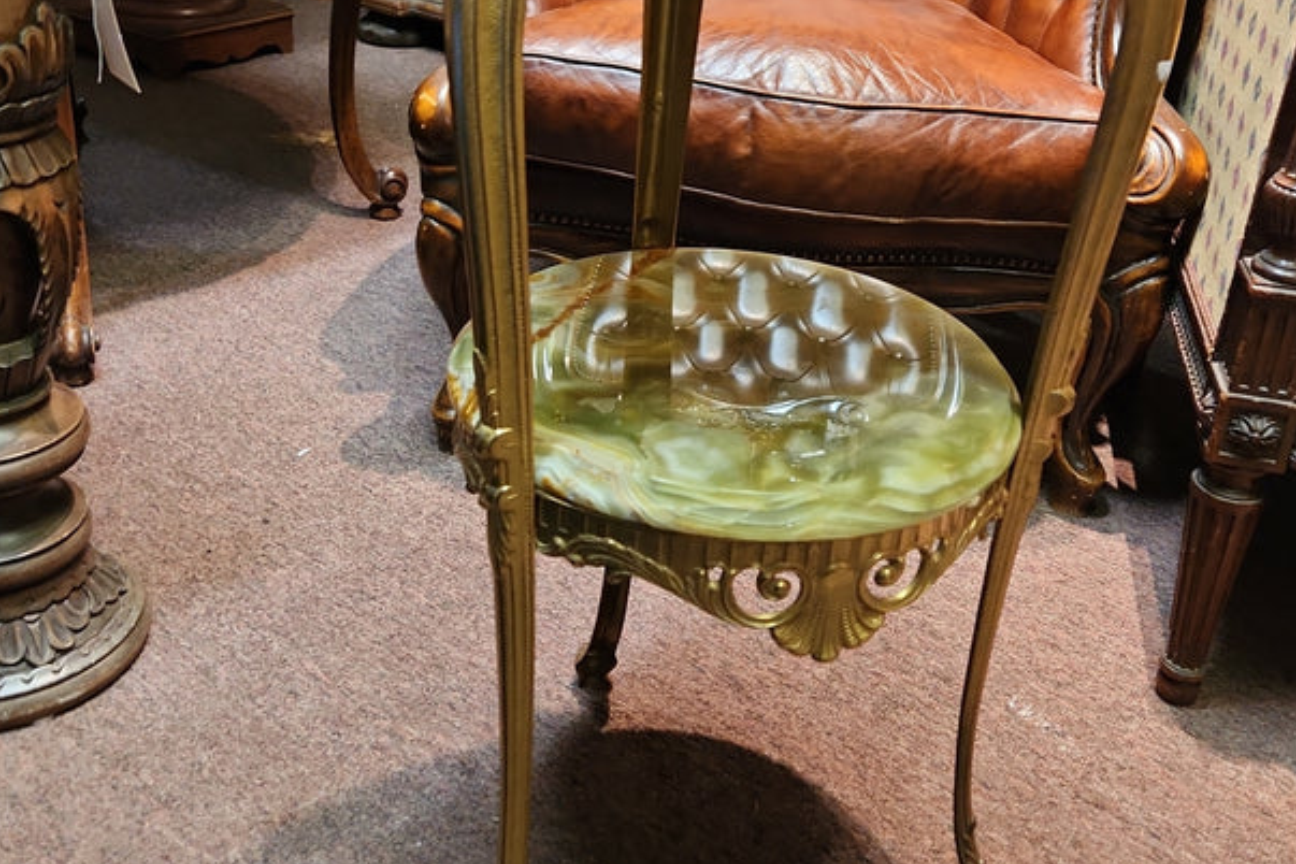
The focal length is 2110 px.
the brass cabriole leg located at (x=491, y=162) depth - 4 ft
